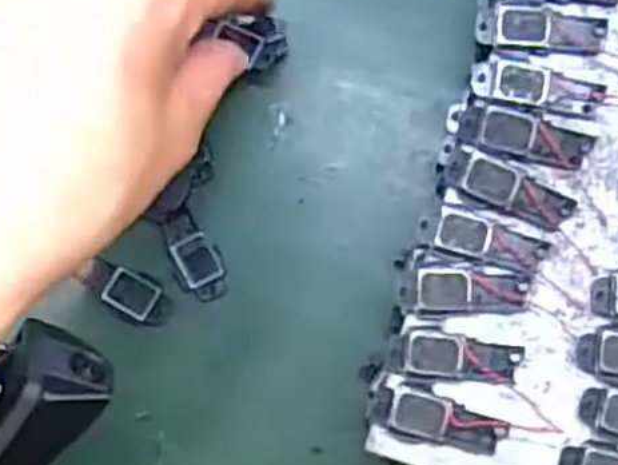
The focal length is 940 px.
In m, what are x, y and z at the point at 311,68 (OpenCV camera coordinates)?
(0.002, -0.060, 0.356)

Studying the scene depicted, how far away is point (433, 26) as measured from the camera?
0.355 meters

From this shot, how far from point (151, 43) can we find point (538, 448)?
158mm

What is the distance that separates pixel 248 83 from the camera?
353 mm

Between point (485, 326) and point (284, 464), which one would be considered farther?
point (284, 464)

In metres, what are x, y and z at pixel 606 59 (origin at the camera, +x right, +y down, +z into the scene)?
(0.093, -0.054, 0.288)

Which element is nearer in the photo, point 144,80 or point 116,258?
point 144,80

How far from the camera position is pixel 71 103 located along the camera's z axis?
245 mm

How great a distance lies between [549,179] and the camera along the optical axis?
0.282 m

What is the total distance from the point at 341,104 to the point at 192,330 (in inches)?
3.88

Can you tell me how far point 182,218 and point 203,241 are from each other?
1.1cm

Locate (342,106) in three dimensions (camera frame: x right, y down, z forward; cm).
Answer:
(1.3, -4.7, 35.3)

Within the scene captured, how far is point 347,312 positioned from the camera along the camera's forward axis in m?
0.339

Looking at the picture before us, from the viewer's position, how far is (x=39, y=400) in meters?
0.274

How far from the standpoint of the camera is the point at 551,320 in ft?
0.911

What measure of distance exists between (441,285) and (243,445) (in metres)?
0.105

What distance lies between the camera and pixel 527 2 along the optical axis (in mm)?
289

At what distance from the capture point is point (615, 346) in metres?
0.270

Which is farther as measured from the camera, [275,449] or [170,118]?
[275,449]

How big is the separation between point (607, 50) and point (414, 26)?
89 mm

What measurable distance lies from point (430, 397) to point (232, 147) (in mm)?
126
